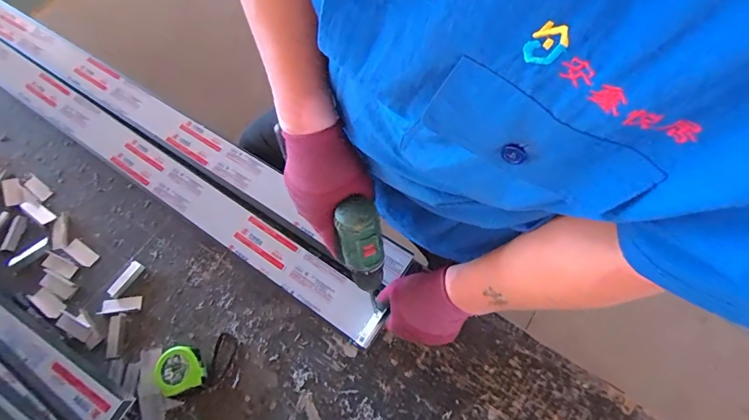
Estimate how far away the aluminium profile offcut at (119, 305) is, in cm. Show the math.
Edges: (97, 312), (141, 308)
Actual span ≈ 7.5 cm
Span in pixels = √((141 - 97)² + (312 - 308)²) = 44 px
Focal length ≈ 410 px
Distance = focal length × actual span / span in pixels = 410 × 7.5 / 44 = 69.9 cm
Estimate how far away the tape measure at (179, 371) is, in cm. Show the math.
Edges: (153, 379), (202, 360)
Actual span ≈ 8.0 cm
Span in pixels = √((202 - 153)² + (379 - 360)²) = 53 px
Distance = focal length × actual span / span in pixels = 410 × 8.0 / 53 = 61.9 cm
